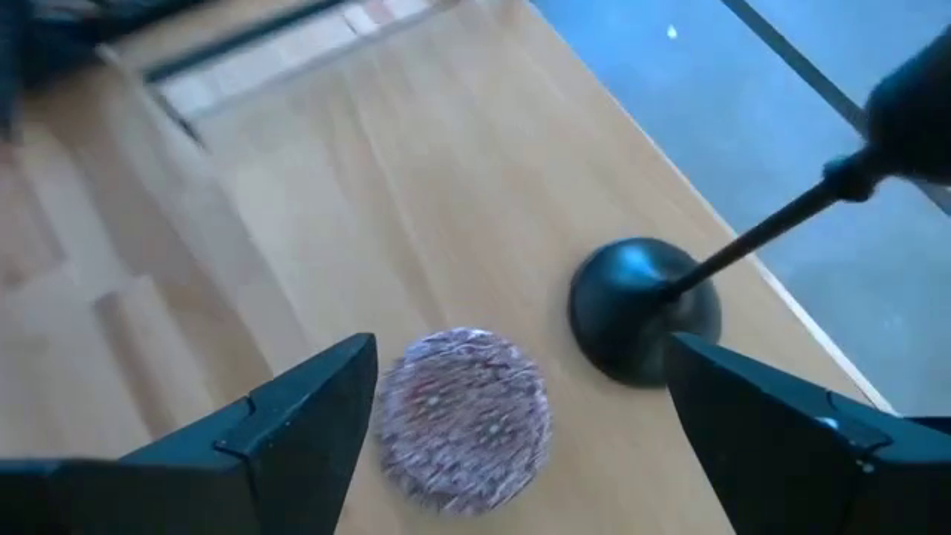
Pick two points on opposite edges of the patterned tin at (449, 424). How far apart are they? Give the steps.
Real size ≈ 5.8 cm
Edges: (377, 441), (547, 403)
Size in pixels = √((547 − 377)² + (441 − 403)²) = 174 px
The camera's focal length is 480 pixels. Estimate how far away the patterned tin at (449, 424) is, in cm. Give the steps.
Distance from the camera = focal length × real size / size in pixels = 480 × 5.8 / 174 = 16.0 cm
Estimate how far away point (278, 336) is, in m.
0.348
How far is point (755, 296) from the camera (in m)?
0.225
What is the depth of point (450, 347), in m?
0.169
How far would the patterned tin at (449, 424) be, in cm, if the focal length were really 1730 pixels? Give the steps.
Distance from the camera = focal length × real size / size in pixels = 1730 × 5.8 / 174 = 57.7 cm
